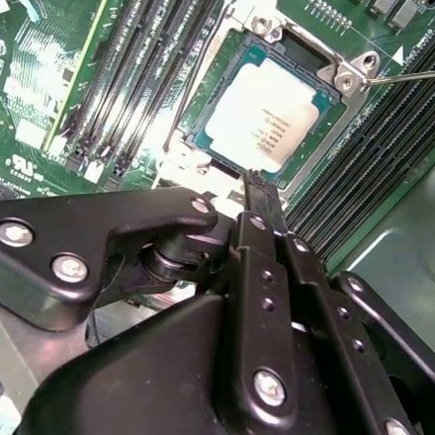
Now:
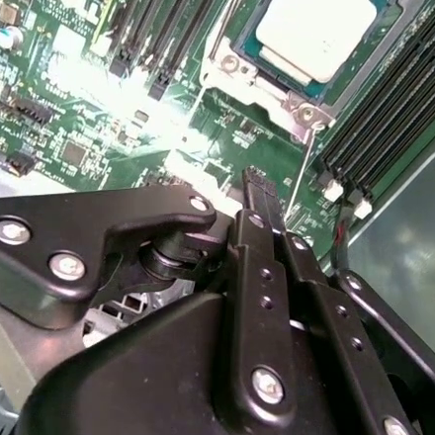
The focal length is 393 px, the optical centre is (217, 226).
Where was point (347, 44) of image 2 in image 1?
[295, 138]
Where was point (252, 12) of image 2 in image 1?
[202, 108]
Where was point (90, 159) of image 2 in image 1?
hidden
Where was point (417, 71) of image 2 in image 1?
[364, 160]
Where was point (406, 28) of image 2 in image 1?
[351, 122]
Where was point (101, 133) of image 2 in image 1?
hidden
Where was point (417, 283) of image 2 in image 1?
hidden
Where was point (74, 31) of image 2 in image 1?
[35, 124]
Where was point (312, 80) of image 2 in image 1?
[263, 169]
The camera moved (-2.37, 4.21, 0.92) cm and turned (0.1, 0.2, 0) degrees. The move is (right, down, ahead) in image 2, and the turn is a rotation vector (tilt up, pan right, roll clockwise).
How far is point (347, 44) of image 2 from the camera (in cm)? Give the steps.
Same point in image 1: (295, 138)
Lens distortion: small
With the camera's turn undone = (295, 138) rotated by (-0.1, -0.2, 0) degrees = (294, 139)
Parallax in y = 139 - 44 = 95 px
Pixels from centre = 139 - 226 = -87 px
Depth = (focal length · move down - pixels from centre · move ahead) / parallax = (393 · 4.21 - (-87) · 0.92) / 95 = (1654.53 - (-80.04)) / 95 = 1734.57 / 95 = 18.3 cm
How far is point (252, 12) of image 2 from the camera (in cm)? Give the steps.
Same point in image 1: (202, 108)
Lens distortion: small
With the camera's turn undone = (202, 108) rotated by (-0.1, -0.2, 0) degrees = (201, 109)
Parallax in y = 109 - 12 = 97 px
Pixels from centre = 109 - 226 = -117 px
Depth = (focal length · move down - pixels from centre · move ahead) / parallax = (393 · 4.21 - (-117) · 0.92) / 97 = (1654.53 - (-107.64)) / 97 = 1762.17 / 97 = 18.2 cm
